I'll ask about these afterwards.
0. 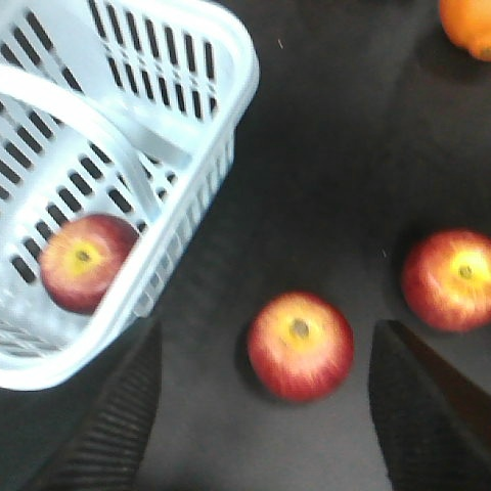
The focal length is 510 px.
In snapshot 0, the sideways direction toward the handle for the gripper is left.
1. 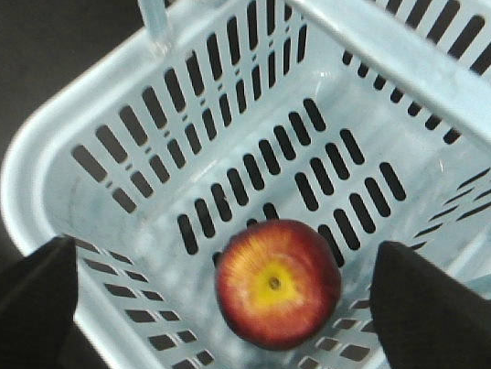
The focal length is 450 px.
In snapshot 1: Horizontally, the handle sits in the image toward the right.
